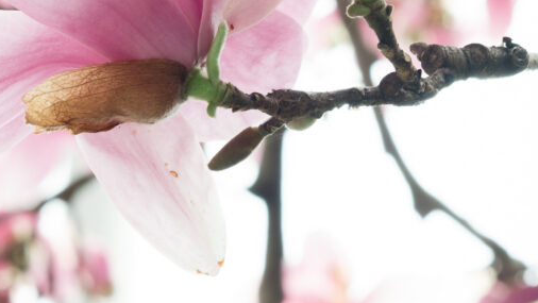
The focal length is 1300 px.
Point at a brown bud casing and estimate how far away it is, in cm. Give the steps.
Location: (107, 96)
Opposite edges: (24, 110), (184, 81)
Apparent size = sqrt((184 - 24)^2 + (110 - 81)^2) = 163 px
Physical size ≈ 4.0 cm
Depth = focal length * physical size / apparent size = 1300 * 4.0 / 163 = 31.9 cm
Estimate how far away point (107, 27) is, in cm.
32.6
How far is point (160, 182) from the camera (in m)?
0.345
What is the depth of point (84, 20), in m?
0.324
